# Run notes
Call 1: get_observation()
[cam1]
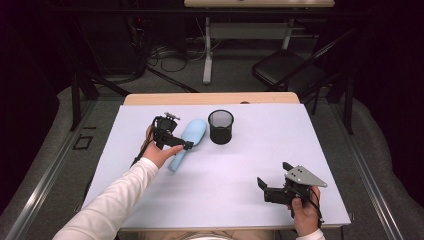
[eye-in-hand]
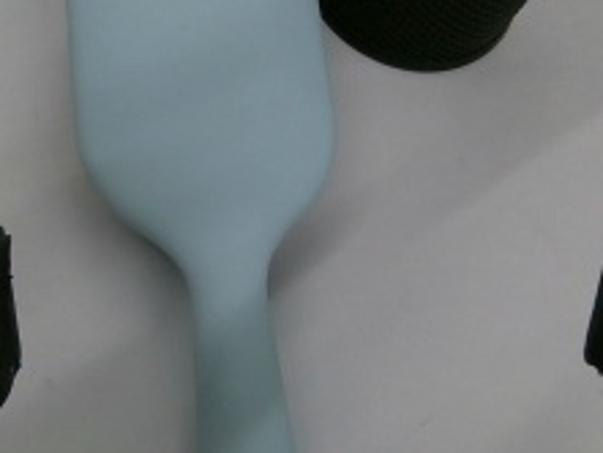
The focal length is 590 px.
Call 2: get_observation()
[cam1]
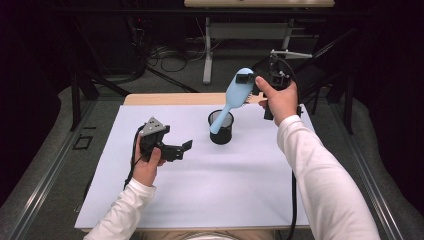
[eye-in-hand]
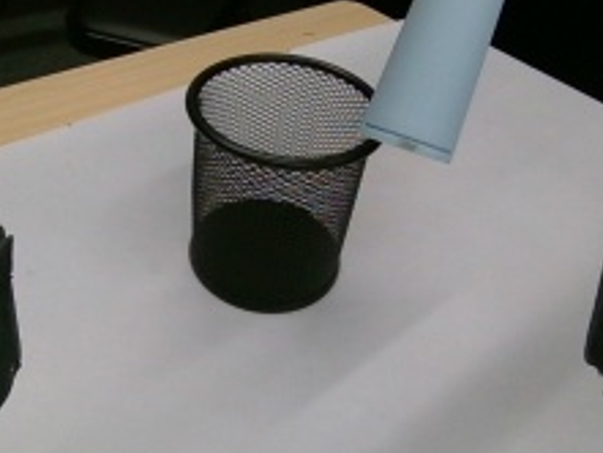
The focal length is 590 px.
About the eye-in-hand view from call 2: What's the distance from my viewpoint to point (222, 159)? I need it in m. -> 0.249 m
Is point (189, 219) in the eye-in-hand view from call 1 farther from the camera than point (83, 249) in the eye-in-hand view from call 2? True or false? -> false
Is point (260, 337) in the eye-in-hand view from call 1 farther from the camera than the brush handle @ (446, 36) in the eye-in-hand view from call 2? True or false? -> false
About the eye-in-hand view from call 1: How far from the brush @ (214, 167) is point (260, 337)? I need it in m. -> 0.046 m
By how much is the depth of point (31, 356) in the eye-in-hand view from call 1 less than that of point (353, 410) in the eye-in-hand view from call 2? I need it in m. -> 0.106 m
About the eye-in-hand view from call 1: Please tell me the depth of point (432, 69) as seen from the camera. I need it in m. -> 0.220 m
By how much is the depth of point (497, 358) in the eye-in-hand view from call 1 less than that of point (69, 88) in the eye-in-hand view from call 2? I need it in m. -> 0.270 m
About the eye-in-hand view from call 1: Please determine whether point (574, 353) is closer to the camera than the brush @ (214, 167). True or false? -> false
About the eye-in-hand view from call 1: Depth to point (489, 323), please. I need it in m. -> 0.197 m
